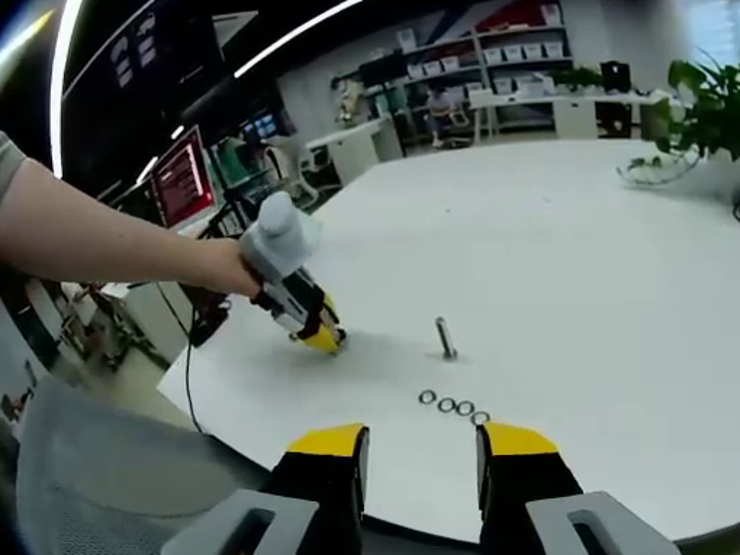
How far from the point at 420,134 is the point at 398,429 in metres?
4.889

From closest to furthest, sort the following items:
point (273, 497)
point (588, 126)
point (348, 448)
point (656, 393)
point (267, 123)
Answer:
point (273, 497), point (348, 448), point (656, 393), point (588, 126), point (267, 123)

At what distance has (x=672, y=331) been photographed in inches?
8.39

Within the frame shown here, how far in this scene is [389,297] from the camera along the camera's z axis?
1.528 ft

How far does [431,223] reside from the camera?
621mm

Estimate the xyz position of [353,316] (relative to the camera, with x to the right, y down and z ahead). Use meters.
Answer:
(-0.025, 0.059, 0.460)

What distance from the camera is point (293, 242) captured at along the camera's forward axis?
28.7 centimetres

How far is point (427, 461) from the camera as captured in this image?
238 mm

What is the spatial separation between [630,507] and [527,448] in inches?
7.70

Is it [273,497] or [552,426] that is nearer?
[273,497]

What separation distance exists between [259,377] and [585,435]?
0.422m

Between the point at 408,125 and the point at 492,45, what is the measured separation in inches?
78.11

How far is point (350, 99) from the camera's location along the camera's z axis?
145.36 inches

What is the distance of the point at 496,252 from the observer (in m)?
0.458

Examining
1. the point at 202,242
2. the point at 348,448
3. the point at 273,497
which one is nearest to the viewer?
the point at 273,497

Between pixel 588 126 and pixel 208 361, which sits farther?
pixel 588 126

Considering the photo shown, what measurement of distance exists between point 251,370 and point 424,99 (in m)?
5.231

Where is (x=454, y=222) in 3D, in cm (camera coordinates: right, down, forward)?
(16.8, -11.2, 59.5)

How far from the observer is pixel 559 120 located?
208.8 cm

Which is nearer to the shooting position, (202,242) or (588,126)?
(202,242)

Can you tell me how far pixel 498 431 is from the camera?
0.294ft

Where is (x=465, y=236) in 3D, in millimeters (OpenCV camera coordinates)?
(170, -74, 533)

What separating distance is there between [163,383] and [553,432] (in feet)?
2.253
